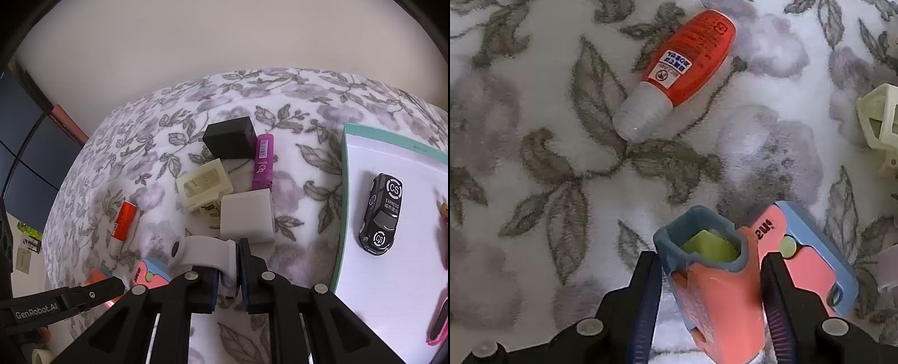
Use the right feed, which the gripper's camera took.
Q1. Depth to the lime-green insert at pixel x=711, y=245, please. Measure in inches. Reply in plain English.
A1. 4.3 inches.

Q2. How far is the floral fleece cloth at pixel x=481, y=66 from where the picture was taken, in inches? Reply in plain English.
A2. The camera is 6.0 inches from the floral fleece cloth at pixel x=481, y=66.

Q3. Depth estimate for the spot at x=715, y=61, please. Measure in inches. Reply in plain English.
A3. Maybe 6.1 inches.

Q4. In the actual world, the lime-green insert at pixel x=711, y=245 is how far from the floral fleece cloth at pixel x=481, y=66, in inches? Reply in plain English.
A4. About 5.6 inches apart.

Q5. Which lies at the greater depth: the spot at x=785, y=287 or the spot at x=457, y=322? Reply in plain English.
A5. The spot at x=457, y=322 is further.

